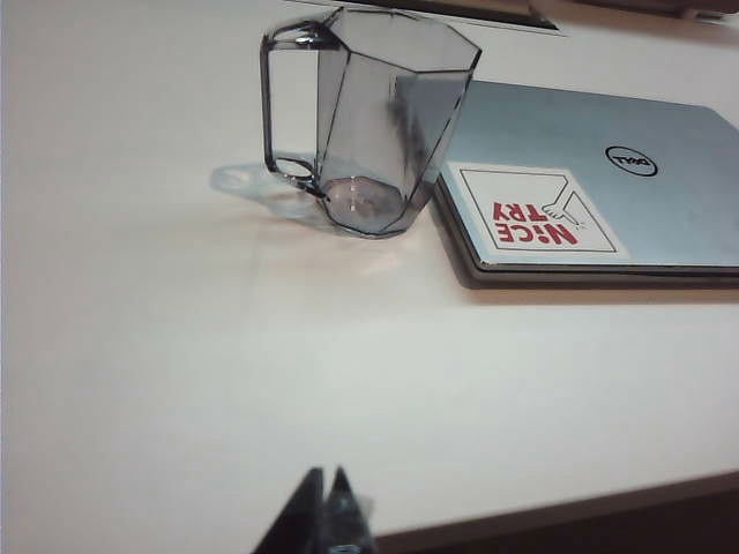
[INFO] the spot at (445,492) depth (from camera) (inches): 8.0
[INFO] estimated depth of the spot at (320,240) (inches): 11.6
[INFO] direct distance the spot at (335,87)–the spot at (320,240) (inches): 3.3
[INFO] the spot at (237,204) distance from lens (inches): 11.9
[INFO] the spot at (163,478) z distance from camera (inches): 7.4
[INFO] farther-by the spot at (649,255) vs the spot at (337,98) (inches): 2.4
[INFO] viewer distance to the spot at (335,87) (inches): 9.7
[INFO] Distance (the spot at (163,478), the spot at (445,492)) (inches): 4.1
